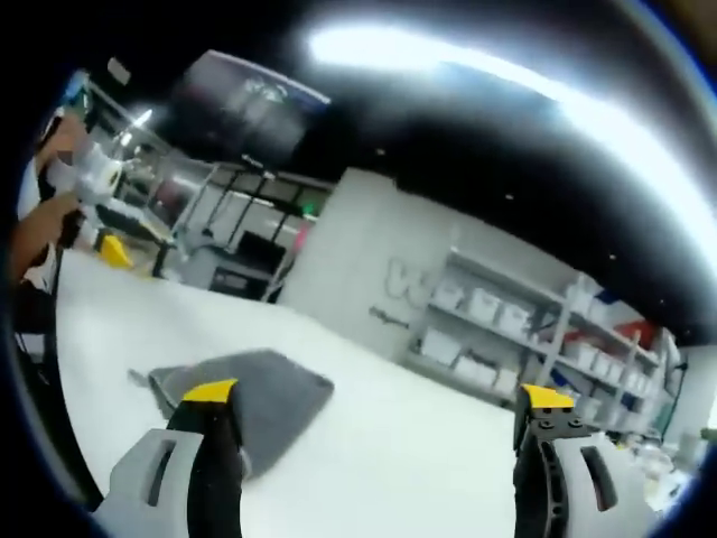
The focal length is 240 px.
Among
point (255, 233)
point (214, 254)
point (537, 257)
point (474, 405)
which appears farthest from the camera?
point (255, 233)

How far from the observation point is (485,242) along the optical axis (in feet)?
8.938

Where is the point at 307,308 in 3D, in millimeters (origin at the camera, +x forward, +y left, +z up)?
(2870, 826, -358)

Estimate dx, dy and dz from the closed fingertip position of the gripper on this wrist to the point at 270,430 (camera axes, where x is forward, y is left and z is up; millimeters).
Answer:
(103, 139, -131)

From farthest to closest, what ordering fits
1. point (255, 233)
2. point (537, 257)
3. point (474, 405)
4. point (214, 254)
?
point (255, 233) > point (537, 257) > point (214, 254) > point (474, 405)

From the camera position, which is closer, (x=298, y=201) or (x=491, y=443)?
(x=491, y=443)

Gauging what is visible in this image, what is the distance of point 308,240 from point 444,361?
2.162 metres

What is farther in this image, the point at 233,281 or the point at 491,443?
the point at 233,281

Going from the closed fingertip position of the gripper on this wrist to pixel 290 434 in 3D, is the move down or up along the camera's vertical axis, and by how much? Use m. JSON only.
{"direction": "down", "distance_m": 0.144}

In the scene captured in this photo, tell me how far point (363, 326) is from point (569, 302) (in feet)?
7.715

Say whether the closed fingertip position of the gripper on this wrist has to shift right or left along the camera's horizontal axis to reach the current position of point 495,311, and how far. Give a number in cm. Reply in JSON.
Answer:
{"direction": "right", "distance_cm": 114.0}

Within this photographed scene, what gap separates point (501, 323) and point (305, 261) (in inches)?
92.71

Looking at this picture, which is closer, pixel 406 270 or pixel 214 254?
pixel 214 254

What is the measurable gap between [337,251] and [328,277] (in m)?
0.340

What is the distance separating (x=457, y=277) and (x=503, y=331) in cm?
70.1

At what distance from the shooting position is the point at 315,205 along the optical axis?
12.236 feet

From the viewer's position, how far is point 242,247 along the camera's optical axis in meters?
3.417

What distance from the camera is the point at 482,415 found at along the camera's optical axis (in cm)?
59.9

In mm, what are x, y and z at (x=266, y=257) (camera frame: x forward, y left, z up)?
(3283, 1607, 339)

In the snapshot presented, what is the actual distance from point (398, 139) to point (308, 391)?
2.777 meters

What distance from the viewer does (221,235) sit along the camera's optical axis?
3882 mm

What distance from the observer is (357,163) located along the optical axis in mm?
3115

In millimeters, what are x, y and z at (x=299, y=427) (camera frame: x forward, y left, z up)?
(275, 104, -206)

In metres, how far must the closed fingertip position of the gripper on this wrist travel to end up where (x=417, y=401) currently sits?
0.541

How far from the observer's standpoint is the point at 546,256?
2511 mm

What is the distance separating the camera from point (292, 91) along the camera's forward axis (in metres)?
0.577

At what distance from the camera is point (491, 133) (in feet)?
5.865
